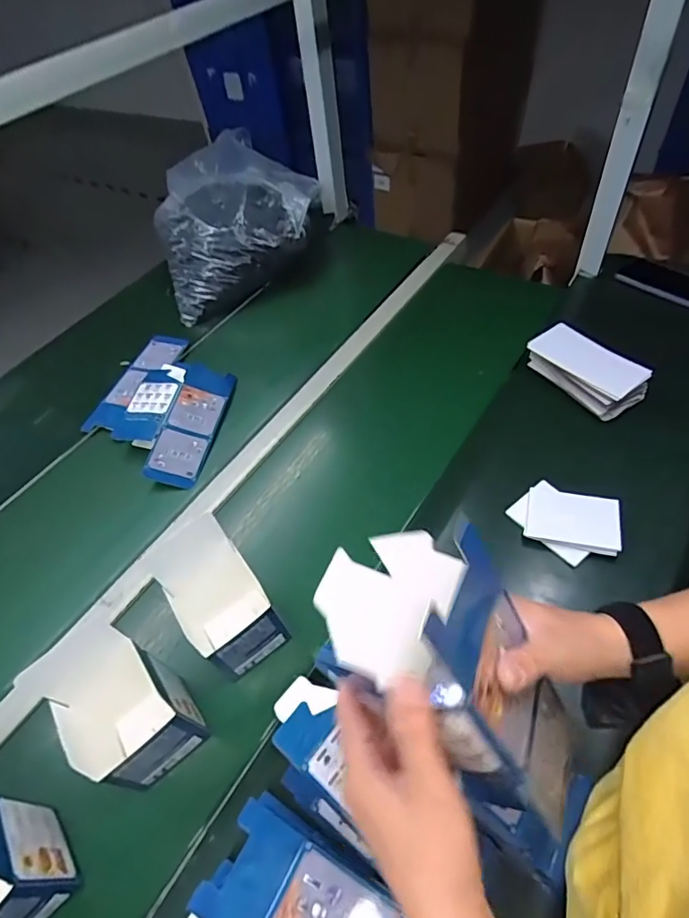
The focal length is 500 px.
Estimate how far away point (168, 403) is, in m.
0.83
